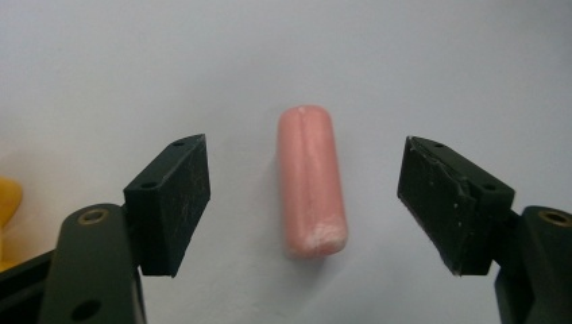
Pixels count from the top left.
The width across the pink sausage-shaped toy works out to 0.03 m.
The camera is separated from the pink sausage-shaped toy by 0.14 m.
At full length, the pink sausage-shaped toy measures close to 0.08 m.
